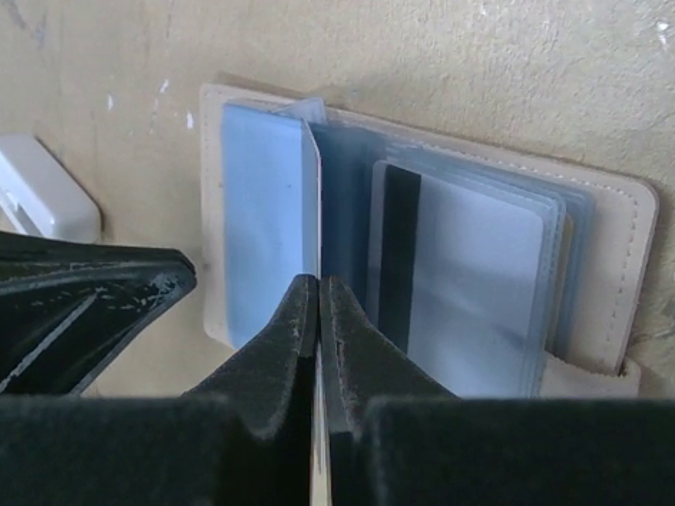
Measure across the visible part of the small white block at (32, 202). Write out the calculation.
Actual size ≈ 4.5 cm
Opposite edges: (12, 222), (68, 170)
Size in pixels = √((68 − 12)² + (222 − 170)²) = 76 px
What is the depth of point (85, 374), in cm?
23.0
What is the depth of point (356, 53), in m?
0.18
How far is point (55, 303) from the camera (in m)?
0.22
